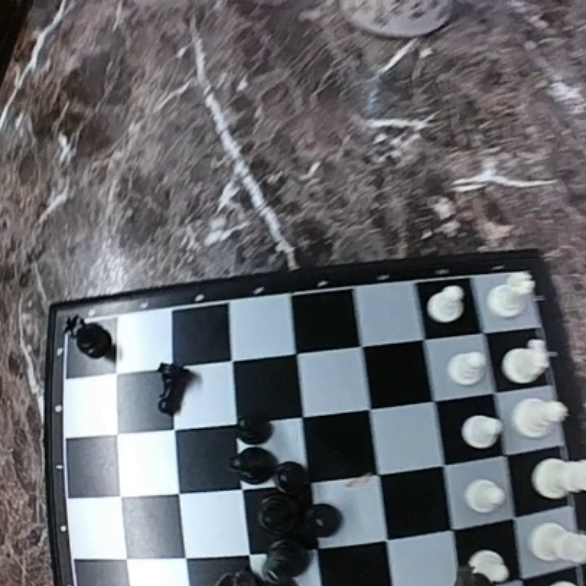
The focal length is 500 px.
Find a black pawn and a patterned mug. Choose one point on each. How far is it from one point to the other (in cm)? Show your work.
Black pawn: at (254, 462), depth: about 22.3 cm
Patterned mug: at (386, 18), depth: about 30.8 cm
Gap across the image: about 30.4 cm
Depth gap = 30.8 - 22.3 = 8.5 cm
Total distance = sqrt(gap across the image^2 + depth gap^2) = sqrt(30.4^2 + 8.5^2) = 31.6 cm
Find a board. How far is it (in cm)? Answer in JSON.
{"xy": [334, 352], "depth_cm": 24.3}
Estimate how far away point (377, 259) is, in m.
0.28
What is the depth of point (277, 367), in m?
0.24
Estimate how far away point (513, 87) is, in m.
0.32
